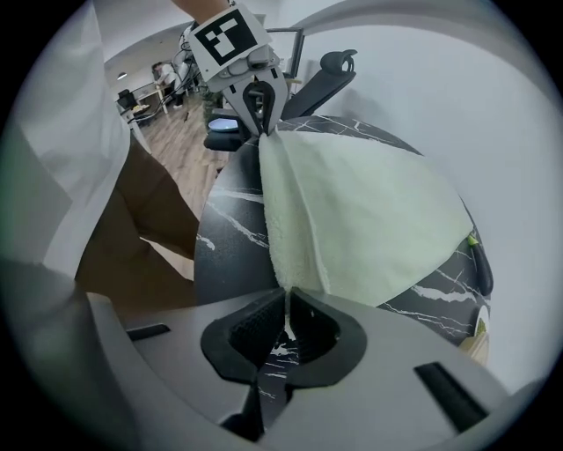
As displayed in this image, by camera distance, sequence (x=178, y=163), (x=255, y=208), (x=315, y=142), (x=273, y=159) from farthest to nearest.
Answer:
(x=178, y=163) > (x=315, y=142) > (x=273, y=159) > (x=255, y=208)

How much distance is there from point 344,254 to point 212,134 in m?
0.90

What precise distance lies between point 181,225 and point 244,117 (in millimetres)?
330

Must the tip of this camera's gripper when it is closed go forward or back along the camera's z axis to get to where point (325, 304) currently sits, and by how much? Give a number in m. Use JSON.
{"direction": "back", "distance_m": 0.029}

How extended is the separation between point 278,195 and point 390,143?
43.2 cm

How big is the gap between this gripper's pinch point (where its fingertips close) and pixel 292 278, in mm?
14

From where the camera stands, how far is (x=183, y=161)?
1.16m

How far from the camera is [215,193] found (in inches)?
5.89

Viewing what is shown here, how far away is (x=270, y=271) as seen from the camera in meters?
0.11

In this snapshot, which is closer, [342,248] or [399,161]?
[342,248]

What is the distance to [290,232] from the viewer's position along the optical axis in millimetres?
129

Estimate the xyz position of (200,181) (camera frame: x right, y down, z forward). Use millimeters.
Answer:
(-775, -375, 1027)

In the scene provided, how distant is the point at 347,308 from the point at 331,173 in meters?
0.17

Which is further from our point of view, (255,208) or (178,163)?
(178,163)

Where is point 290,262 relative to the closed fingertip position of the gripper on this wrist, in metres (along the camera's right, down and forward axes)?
(0.010, -0.018, 0.012)

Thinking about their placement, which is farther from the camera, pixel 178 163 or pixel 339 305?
pixel 178 163

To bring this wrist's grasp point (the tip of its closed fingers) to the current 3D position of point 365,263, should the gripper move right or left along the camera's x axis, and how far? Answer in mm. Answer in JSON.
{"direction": "right", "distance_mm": 86}

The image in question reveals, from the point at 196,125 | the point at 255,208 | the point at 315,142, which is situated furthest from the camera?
the point at 196,125

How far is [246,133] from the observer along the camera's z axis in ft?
1.87

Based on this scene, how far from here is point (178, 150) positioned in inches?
49.71

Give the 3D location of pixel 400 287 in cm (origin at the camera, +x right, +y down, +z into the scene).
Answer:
(12.6, 7.1, 11.3)

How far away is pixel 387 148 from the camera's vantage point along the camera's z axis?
0.904 ft

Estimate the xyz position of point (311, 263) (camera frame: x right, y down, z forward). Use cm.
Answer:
(2.3, 3.7, 11.8)

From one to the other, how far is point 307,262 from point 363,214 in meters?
0.09

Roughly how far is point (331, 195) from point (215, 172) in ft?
4.16

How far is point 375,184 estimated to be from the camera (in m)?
0.18

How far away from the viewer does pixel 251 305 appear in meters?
0.08
